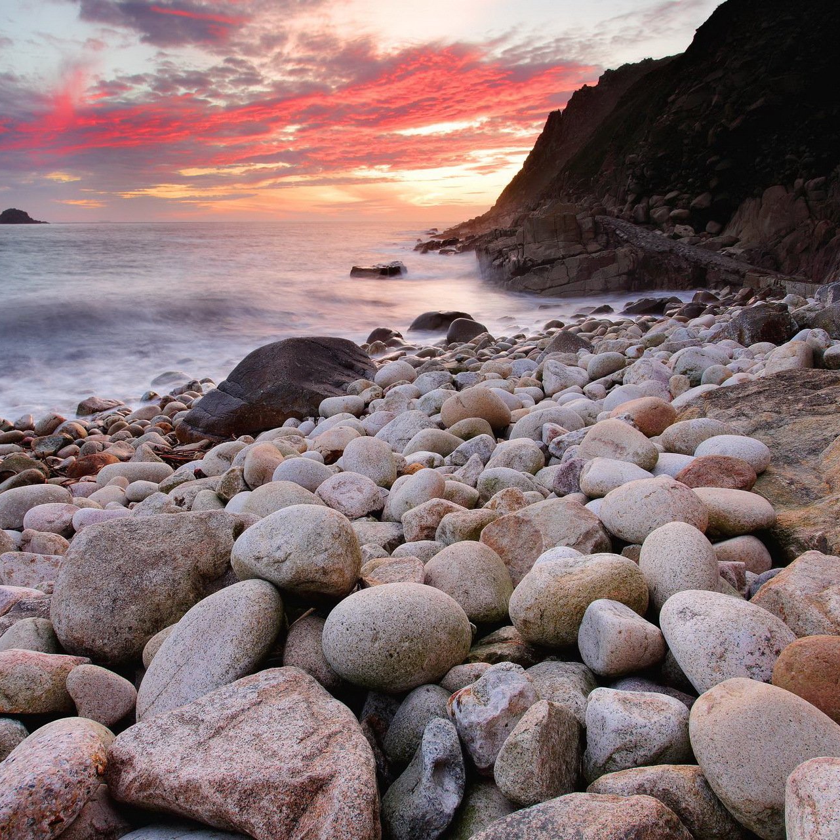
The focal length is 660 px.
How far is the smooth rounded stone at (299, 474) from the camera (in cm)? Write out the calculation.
Opposite edges: (279, 464), (328, 478)
True size ≈ 25.0 cm
Apparent size = √((328 - 279)² + (478 - 464)²) = 51 px
Distance from the camera = focal length × true size / apparent size = 660 × 25.0 / 51 = 323.5 cm
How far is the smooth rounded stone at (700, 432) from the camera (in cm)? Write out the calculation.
Opposite edges: (666, 451), (723, 422)
True size ≈ 29.7 cm
Apparent size = √((723 - 666)² + (451 - 422)²) = 64 px
Distance from the camera = focal length × true size / apparent size = 660 × 29.7 / 64 = 306.3 cm
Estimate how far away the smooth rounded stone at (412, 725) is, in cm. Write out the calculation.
Opposite edges: (447, 691), (388, 758)
True size ≈ 19.9 cm
Apparent size = √((447 - 388)² + (758 - 691)²) = 89 px
Distance from the camera = focal length × true size / apparent size = 660 × 19.9 / 89 = 147.6 cm
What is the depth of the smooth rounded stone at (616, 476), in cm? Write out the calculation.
Opposite edges: (581, 491), (641, 468)
True size ≈ 25.3 cm
Apparent size = √((641 - 581)² + (491 - 468)²) = 64 px
Distance from the camera = focal length × true size / apparent size = 660 × 25.3 / 64 = 260.9 cm
